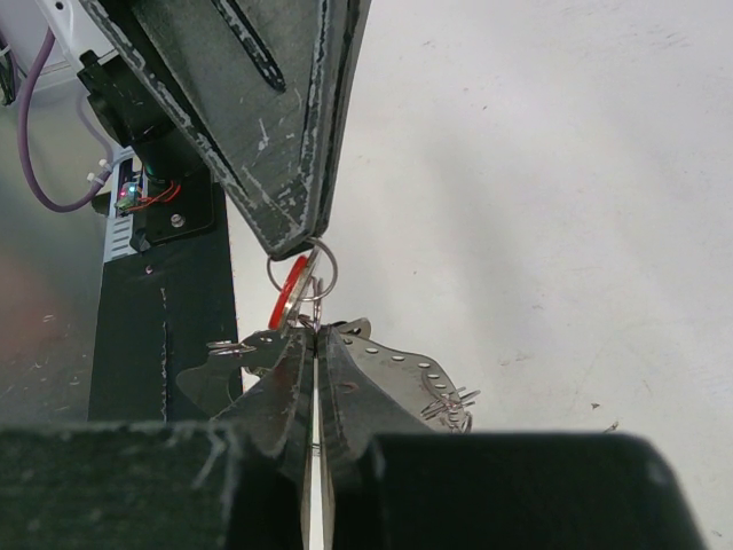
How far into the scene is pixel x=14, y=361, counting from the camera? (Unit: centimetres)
About 40.5 centimetres.
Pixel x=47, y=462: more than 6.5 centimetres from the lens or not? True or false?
False.
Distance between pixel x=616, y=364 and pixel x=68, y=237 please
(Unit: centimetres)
About 50.2 centimetres.
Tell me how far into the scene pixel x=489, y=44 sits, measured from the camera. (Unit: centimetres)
About 56.3 centimetres.
